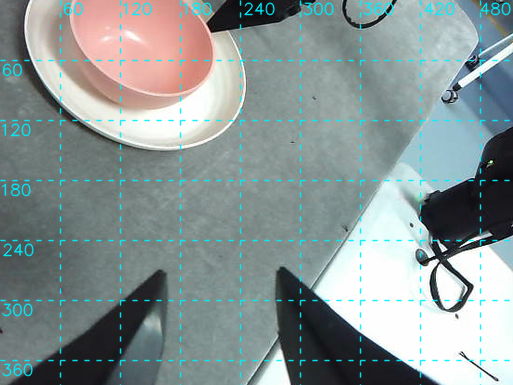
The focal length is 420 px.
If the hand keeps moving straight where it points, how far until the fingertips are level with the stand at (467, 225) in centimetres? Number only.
31.7
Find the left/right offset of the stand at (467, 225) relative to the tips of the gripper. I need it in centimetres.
26.9 right
